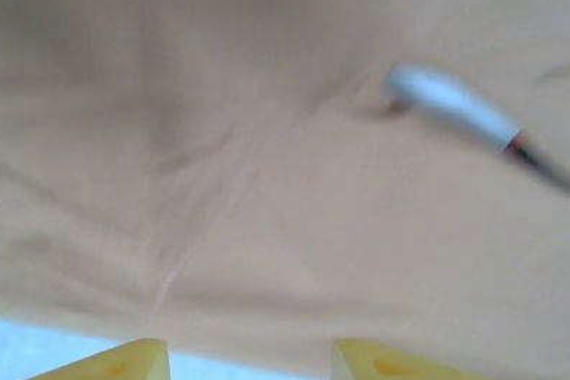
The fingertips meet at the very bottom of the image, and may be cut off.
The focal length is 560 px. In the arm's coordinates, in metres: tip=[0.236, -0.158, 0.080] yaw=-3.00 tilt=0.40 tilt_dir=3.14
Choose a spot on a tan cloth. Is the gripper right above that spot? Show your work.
Tan cloth: pixel (99, 39)
Where the gripper would land: (150, 178)
Gap right in the picture ≈ -0.009 m
Gap up in the picture ≈ 0.038 m
Picture right, in the arm's axes = (cos(yaw), sin(yaw)) = (cos(-3.00), sin(-3.00)) = (-0.990, -0.141)
Picture up, in the arm's axes = (-sin(yaw), cos(yaw)) = (0.141, -0.990)
Move = gap right × picture right + gap up × picture up = -0.009 × (-0.990, -0.141) + 0.038 × (0.141, -0.990) = (0.014, -0.036) m
Goal = tip + move = (0.236, -0.158) + (0.014, -0.036) = (0.250, -0.194) m
Distance to move = √(0.014² + (-0.036)²) = 0.039 m
Lined up (within 0.02 m)? 0.039 ≥ 0.02, so no
